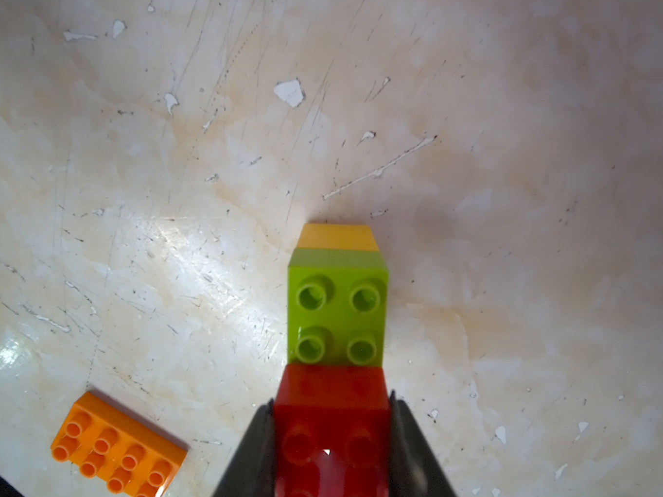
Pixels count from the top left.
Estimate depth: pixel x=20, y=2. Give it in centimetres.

about 13.8 cm

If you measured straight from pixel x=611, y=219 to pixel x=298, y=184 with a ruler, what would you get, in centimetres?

about 15.1 cm

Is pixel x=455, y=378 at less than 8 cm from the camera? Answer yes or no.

no

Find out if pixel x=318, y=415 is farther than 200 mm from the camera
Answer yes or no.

no

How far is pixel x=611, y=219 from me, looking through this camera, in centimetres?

about 15.8 cm

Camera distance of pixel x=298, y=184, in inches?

about 6.1 in

